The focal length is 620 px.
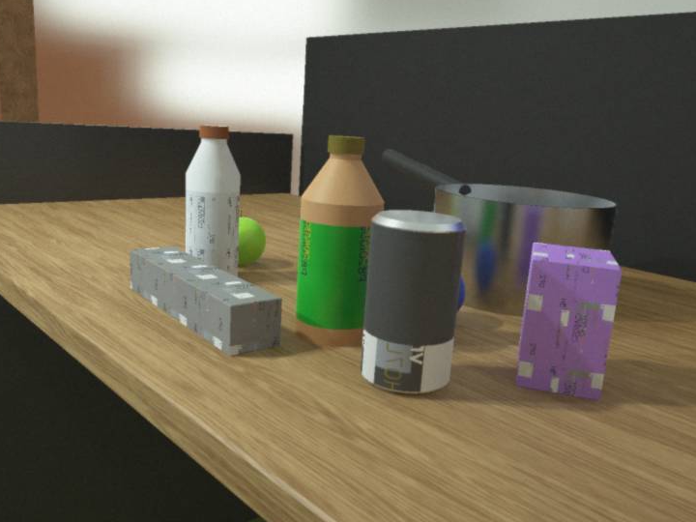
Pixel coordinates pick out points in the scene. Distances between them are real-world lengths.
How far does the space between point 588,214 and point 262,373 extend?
36.3 centimetres

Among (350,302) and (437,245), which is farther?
(350,302)

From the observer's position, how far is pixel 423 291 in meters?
0.41

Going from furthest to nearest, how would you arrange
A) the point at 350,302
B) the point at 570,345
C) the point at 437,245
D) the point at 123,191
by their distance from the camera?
the point at 123,191 → the point at 350,302 → the point at 570,345 → the point at 437,245

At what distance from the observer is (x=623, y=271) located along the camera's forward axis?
2.880 ft

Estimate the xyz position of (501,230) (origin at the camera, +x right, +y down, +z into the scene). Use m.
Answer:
(0.153, -0.031, 0.616)

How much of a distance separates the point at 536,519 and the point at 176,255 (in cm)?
42.9

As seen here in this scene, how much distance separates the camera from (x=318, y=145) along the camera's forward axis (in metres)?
1.46

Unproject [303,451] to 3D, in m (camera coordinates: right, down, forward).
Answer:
(-0.025, 0.108, 0.351)

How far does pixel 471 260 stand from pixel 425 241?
0.25 meters

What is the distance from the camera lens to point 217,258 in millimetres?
665

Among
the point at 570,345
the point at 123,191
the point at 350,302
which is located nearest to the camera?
the point at 570,345

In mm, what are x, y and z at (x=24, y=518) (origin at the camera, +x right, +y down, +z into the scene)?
(-630, 502, 1213)

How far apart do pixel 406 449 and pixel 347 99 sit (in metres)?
1.11

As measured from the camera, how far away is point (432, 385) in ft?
1.41

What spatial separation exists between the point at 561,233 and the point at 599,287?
0.623 ft

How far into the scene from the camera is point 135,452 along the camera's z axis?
1351 mm

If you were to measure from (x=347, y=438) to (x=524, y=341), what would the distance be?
0.522 feet

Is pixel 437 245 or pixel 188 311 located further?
pixel 188 311

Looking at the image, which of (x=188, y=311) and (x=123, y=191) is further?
(x=123, y=191)

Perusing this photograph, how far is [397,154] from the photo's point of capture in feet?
2.90

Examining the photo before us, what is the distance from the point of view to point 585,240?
0.62 metres

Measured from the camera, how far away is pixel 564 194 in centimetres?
76.4
